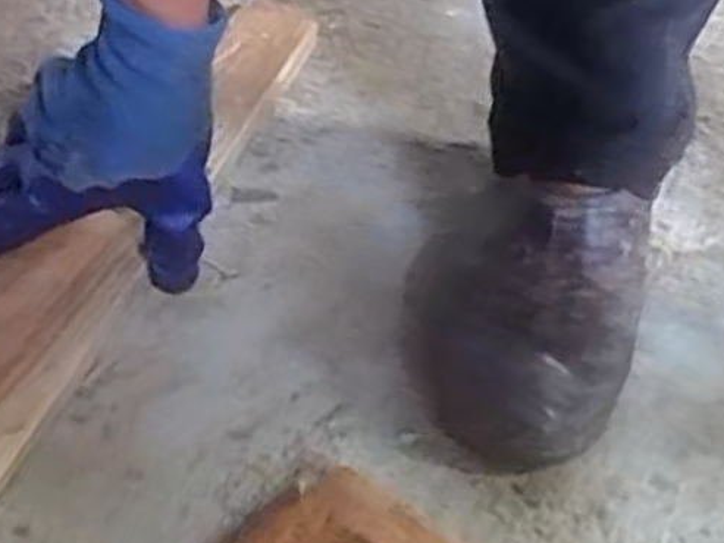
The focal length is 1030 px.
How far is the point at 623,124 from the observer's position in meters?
0.454

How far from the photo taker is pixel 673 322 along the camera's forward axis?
19.63 inches

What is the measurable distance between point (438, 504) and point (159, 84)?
0.670 ft

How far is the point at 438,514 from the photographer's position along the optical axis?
0.409 meters

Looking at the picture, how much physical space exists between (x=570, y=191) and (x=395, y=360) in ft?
0.349

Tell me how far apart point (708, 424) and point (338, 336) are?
0.163 m

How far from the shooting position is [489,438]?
1.394ft

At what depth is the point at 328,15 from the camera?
28.06 inches

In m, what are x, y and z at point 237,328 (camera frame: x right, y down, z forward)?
(-0.059, 0.026, 0.477)

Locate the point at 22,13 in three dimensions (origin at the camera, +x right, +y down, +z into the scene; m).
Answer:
(-0.238, -0.181, 0.698)

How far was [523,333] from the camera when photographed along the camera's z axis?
1.462ft

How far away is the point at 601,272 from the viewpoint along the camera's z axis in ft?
1.475

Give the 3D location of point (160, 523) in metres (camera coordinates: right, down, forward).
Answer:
(-0.079, 0.098, 0.394)

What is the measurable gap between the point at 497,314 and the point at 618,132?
0.094 metres

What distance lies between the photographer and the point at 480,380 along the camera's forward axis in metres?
0.442

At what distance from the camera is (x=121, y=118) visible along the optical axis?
42.6 centimetres
